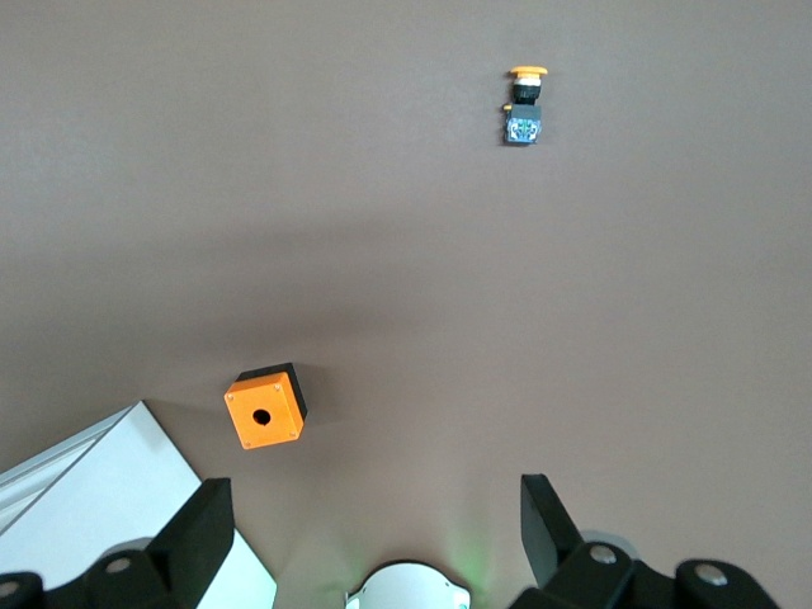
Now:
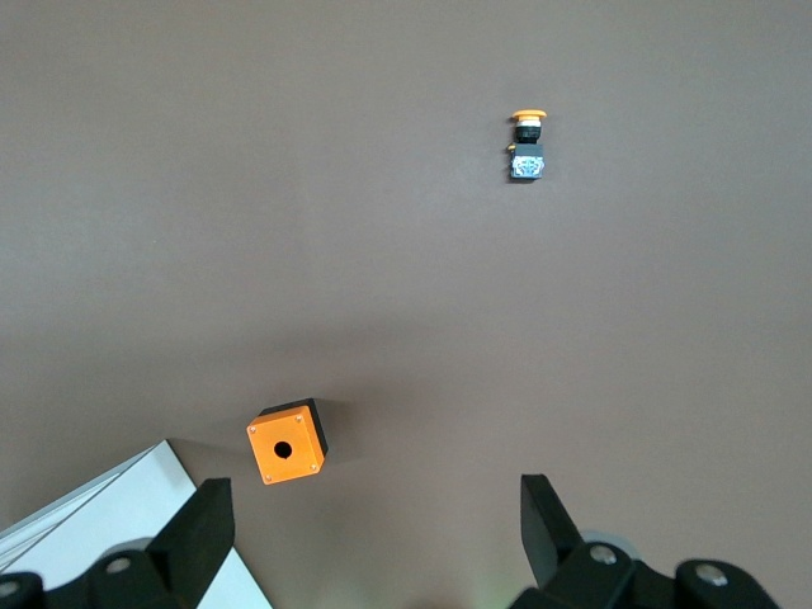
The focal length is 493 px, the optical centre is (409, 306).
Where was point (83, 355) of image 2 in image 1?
[47, 315]
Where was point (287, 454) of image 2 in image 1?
[266, 421]
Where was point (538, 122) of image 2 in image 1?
[538, 80]
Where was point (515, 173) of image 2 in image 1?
[510, 136]
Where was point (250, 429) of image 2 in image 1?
[228, 396]
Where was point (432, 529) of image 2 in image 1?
[408, 486]
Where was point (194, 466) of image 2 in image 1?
[172, 426]
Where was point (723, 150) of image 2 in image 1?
[731, 118]
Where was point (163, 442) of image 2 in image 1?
[138, 403]
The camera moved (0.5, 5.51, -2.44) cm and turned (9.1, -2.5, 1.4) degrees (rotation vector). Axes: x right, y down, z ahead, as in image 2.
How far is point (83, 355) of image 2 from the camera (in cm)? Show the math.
Same point in image 1: (47, 315)
Lens distortion: small
With the camera's turn undone = (47, 315) rotated by (-9.1, 2.5, -1.4) degrees = (75, 401)
Parallax in y = 401 − 355 = 46 px
Pixels from centre = 401 − 306 = 95 px
Depth = (focal length × move down − pixels from centre × move ahead) ÷ parallax = (493 × 5.51 − 95 × (-2.44)) ÷ 46 = (2716.43 − (-231.8)) ÷ 46 = 2948.23 ÷ 46 = 64.1 cm
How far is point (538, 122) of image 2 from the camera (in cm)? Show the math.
Same point in image 1: (538, 80)
Lens distortion: small
With the camera's turn undone = (538, 80) rotated by (-9.1, 2.5, -1.4) degrees = (549, 164)
Parallax in y = 164 − 122 = 42 px
Pixels from centre = 164 − 306 = -142 px
Depth = (focal length × move down − pixels from centre × move ahead) ÷ parallax = (493 × 5.51 − (-142) × (-2.44)) ÷ 42 = (2716.43 − 346.48) ÷ 42 = 2369.95 ÷ 42 = 56.4 cm
